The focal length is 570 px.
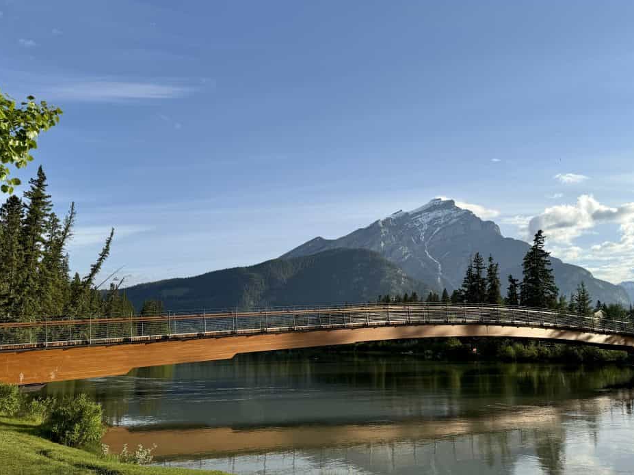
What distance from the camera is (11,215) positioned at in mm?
63894

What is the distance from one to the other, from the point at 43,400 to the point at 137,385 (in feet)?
66.2

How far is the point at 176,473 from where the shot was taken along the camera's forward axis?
16936 mm

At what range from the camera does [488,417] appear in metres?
35.6

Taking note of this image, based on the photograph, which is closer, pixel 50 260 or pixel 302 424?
pixel 302 424

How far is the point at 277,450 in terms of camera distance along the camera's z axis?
2619 cm

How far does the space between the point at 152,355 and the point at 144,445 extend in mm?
10365

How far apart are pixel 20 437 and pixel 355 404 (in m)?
25.7

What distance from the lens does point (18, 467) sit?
1566cm

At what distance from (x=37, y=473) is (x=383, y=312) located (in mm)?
34325

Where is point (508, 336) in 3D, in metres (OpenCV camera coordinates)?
(18.06, 9.37, 53.04)

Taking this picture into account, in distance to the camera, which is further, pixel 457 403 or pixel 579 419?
pixel 457 403

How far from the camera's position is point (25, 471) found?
50.2 feet

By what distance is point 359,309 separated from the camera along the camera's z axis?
1781 inches

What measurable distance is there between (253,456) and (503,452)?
11.4m

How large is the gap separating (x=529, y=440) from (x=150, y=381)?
46.5 meters

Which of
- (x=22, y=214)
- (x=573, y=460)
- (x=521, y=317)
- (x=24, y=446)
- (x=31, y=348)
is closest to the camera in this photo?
(x=24, y=446)

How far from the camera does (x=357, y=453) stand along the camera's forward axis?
2540 cm

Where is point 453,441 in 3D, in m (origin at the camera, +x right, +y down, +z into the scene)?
(6.96, 10.42, 28.50)

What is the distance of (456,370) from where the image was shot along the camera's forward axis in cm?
6990

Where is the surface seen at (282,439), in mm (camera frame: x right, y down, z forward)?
(-1792, 10448, 29091)

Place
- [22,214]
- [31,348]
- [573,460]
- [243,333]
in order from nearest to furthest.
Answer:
[573,460] < [31,348] < [243,333] < [22,214]

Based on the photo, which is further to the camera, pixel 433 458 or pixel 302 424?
pixel 302 424
